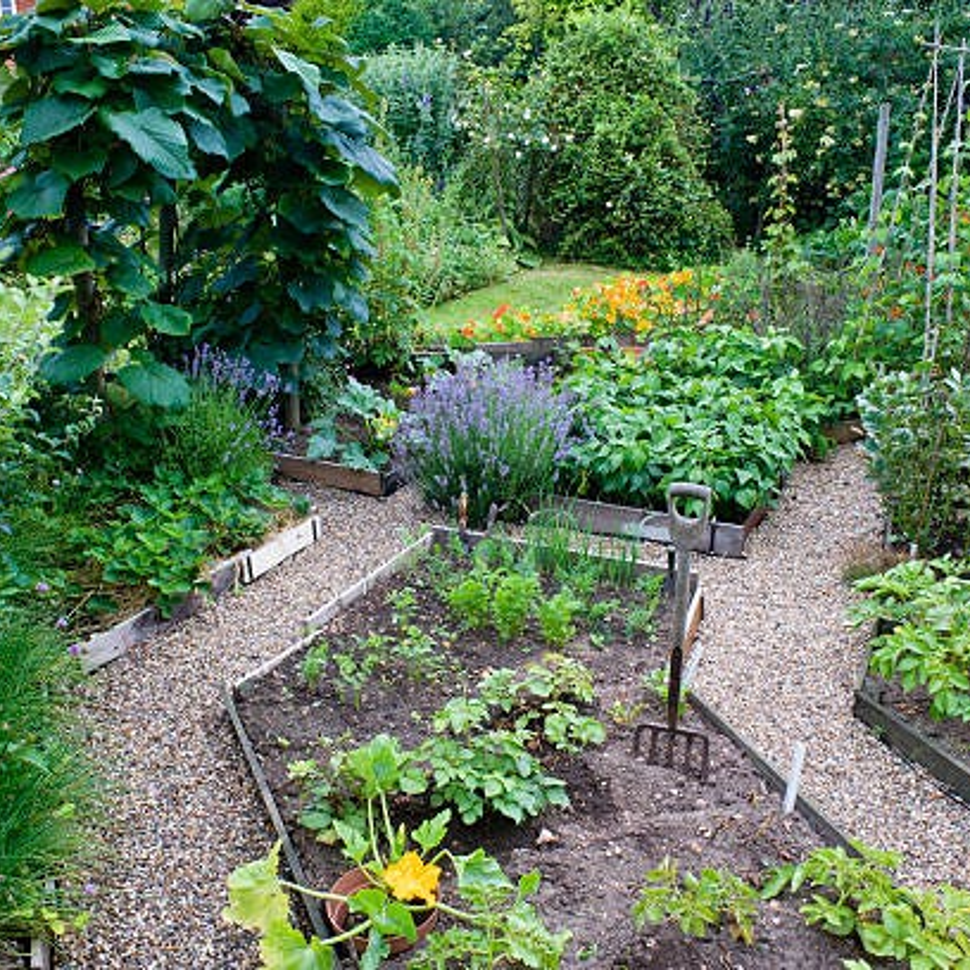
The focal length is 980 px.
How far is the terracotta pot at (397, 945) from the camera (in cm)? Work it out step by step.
Edges: (331, 887), (423, 939)
Physical span ≈ 22.4 cm
Span in the image = √((423 − 331)² + (939 − 887)²) = 106 px
Depth = focal length × physical span / span in the image = 980 × 22.4 / 106 = 207.1 cm
